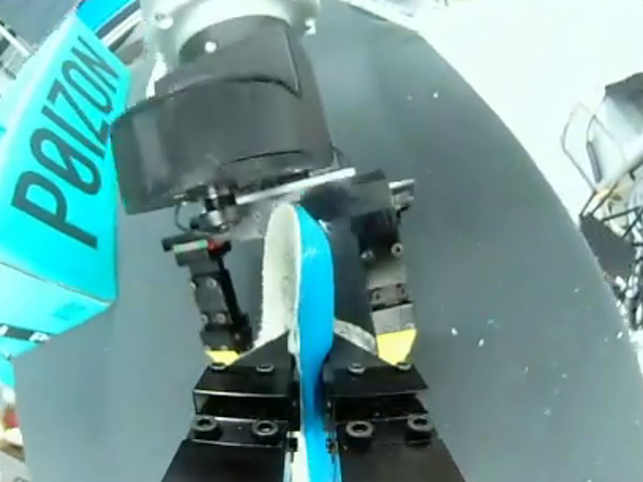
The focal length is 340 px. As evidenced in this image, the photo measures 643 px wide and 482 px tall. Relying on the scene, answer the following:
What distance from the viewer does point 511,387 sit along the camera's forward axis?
16.3cm

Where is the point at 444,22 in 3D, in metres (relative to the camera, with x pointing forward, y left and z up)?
(1.203, -0.572, 0.971)

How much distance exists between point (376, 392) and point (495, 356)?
13.1 cm

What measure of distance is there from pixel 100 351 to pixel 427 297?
297 millimetres

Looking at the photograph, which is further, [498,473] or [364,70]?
[364,70]

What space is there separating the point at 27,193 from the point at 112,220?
112 mm

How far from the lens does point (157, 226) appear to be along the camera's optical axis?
0.289m

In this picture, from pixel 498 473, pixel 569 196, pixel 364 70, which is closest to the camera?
pixel 498 473

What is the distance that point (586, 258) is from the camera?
16.9 cm

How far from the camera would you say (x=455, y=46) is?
1.136m

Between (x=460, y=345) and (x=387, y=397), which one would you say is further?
(x=460, y=345)

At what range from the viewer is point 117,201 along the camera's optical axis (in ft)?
1.061

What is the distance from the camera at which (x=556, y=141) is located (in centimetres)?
82.1

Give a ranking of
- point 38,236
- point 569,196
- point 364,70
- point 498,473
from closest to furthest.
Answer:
point 498,473 < point 38,236 < point 364,70 < point 569,196

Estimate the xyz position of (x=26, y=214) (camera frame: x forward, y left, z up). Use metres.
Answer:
(0.195, 0.244, 0.016)

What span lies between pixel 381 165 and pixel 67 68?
15.21 inches

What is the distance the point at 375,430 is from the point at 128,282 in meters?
0.283

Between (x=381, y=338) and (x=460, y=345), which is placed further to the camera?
(x=460, y=345)

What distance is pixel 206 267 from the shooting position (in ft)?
0.578

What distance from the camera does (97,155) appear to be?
31.1 centimetres

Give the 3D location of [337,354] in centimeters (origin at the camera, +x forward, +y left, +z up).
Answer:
(10.1, -0.5, -3.6)

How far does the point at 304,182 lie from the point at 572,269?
0.584 feet

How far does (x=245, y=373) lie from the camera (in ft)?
0.293
